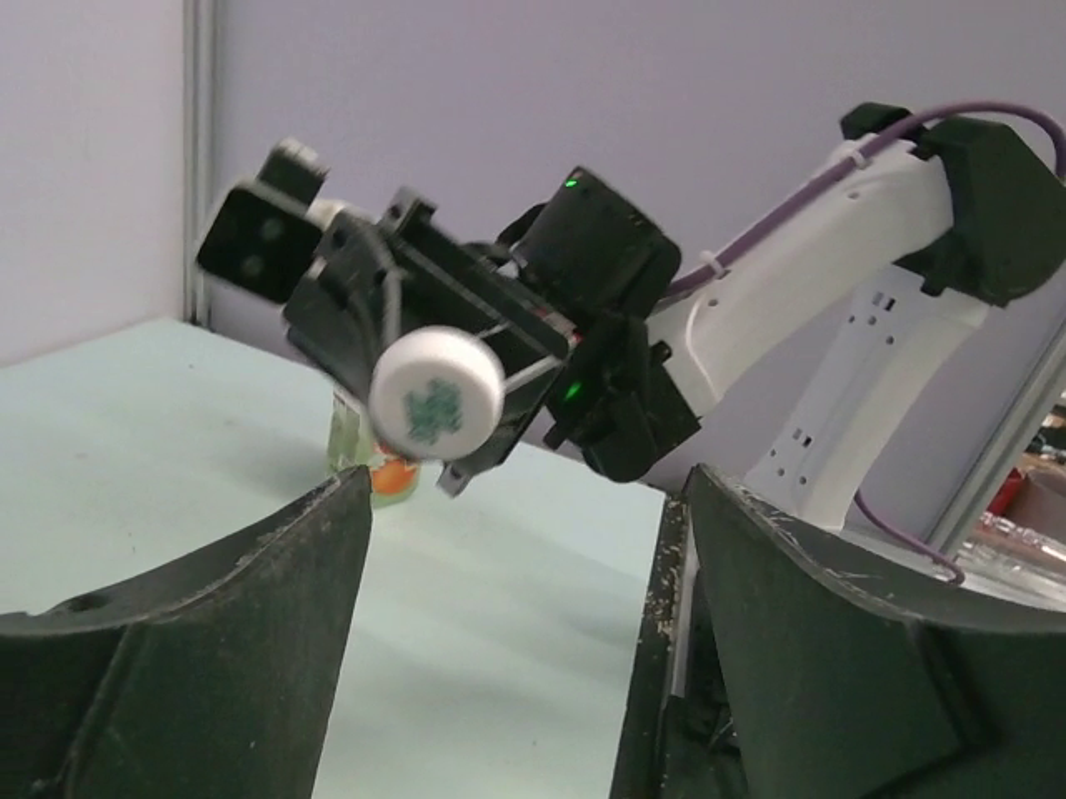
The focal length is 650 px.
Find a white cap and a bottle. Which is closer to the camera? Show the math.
White cap: at (435, 403), depth ~ 15.2 cm
Bottle: at (353, 448), depth ~ 58.9 cm
Depths: 15.2 < 58.9
Closer to the camera: white cap
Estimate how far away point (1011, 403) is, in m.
0.701
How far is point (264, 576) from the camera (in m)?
0.092
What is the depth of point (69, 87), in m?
0.657
